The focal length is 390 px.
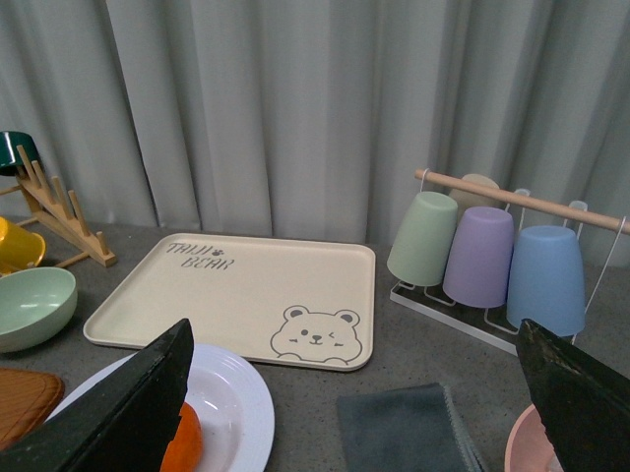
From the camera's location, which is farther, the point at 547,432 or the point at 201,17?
the point at 201,17

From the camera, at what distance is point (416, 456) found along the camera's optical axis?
365 millimetres

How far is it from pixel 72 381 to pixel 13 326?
14.7 cm

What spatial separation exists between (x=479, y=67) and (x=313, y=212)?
0.347m

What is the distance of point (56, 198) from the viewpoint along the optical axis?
0.756 meters

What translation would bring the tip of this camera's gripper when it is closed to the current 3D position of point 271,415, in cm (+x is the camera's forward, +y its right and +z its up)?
(27.9, -5.1, -14.7)

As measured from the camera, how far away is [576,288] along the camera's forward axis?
0.415 m

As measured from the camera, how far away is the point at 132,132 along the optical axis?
686mm

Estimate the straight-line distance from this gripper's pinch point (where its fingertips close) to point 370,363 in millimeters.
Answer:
401

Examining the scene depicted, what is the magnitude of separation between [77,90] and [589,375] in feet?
2.522

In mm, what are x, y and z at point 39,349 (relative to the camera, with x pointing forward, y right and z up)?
(503, -357, -141)

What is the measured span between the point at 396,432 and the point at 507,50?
523 millimetres

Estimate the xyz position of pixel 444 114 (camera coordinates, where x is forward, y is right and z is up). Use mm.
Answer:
(618, 204, 200)

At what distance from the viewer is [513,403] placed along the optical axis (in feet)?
1.391

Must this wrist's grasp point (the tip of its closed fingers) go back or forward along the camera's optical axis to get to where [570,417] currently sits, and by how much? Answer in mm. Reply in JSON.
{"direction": "back", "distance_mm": 19}

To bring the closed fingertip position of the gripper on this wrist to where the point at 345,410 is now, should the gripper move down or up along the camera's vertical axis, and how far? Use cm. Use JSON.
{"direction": "down", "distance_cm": 15.6}

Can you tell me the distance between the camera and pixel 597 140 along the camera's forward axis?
0.595 meters

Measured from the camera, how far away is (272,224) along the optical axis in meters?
0.743

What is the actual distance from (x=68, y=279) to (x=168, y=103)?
1.028 ft

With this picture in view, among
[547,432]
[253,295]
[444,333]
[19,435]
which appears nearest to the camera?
[547,432]

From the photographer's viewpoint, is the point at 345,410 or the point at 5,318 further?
the point at 5,318

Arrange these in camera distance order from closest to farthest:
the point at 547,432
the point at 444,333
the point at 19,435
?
the point at 547,432 < the point at 19,435 < the point at 444,333

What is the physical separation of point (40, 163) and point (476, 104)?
0.775m

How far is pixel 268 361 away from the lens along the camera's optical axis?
1.558ft

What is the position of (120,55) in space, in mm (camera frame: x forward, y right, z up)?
(591, -296, 282)

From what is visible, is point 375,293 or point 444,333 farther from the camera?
point 375,293

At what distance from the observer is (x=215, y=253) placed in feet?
2.305
